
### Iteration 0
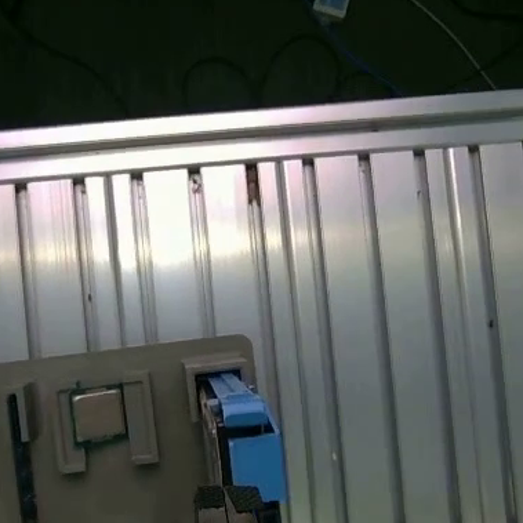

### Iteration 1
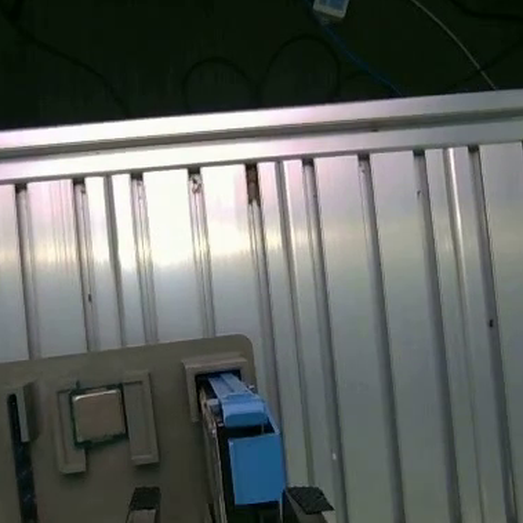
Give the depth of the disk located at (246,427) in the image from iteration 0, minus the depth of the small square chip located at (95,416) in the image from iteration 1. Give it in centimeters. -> -14 centimeters
